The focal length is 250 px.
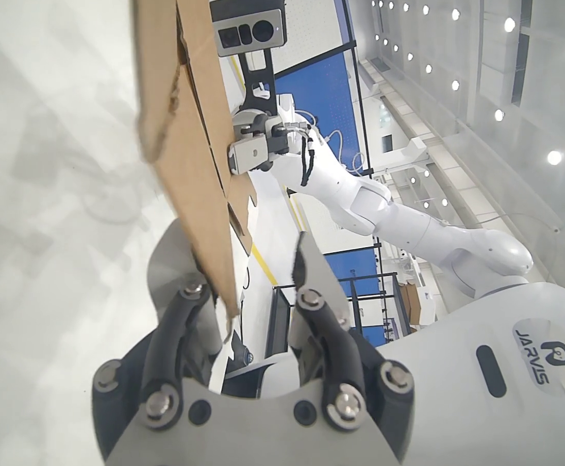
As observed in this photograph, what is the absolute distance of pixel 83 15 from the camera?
0.820ft

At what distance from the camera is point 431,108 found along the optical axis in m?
5.78

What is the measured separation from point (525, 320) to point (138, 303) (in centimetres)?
51.1

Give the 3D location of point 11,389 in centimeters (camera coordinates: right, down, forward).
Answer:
(-19.5, 11.3, 14.1)

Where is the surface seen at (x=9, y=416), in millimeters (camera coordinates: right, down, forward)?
(-193, 131, 135)

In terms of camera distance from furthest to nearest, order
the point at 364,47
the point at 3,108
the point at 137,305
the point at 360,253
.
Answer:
the point at 364,47, the point at 360,253, the point at 137,305, the point at 3,108

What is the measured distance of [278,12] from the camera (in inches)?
7.54

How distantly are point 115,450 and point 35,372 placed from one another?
0.666 feet

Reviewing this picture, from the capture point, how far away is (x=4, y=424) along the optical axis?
0.13 meters

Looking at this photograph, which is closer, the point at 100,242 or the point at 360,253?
the point at 100,242

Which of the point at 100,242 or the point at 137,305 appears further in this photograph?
the point at 137,305

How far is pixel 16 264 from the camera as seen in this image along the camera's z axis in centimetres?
16.2

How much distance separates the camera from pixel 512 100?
157.34 inches

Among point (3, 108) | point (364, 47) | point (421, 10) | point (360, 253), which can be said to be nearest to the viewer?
point (3, 108)

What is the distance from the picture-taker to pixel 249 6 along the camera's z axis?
193 mm

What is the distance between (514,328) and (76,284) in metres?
0.54

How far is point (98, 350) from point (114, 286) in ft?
0.21

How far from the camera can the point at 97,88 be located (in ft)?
0.85

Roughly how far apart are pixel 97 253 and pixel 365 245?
12.894 feet

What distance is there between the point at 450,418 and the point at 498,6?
5.78 meters

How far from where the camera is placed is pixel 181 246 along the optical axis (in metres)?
0.10

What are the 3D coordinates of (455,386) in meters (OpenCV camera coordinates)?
(0.252, 0.222, 0.360)

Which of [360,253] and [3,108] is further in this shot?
[360,253]
